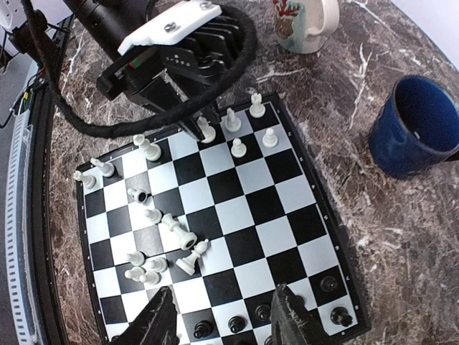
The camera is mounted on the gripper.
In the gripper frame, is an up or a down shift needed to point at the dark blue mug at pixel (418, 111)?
up

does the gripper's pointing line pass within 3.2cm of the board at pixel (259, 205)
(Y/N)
N

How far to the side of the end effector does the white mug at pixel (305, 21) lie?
right: 10.2cm

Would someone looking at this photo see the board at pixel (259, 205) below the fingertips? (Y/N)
N

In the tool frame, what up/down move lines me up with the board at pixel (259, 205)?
down: 4.3cm

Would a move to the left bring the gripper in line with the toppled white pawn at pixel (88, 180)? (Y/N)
Y

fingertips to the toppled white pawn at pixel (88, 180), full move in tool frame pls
left: 16.7cm, down: 3.8cm and forward: 18.0cm

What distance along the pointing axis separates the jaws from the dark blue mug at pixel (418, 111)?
about 15.9cm

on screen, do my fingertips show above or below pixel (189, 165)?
below

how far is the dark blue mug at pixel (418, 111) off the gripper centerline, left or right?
right: 22.0cm

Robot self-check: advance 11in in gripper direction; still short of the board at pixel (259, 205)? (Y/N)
N

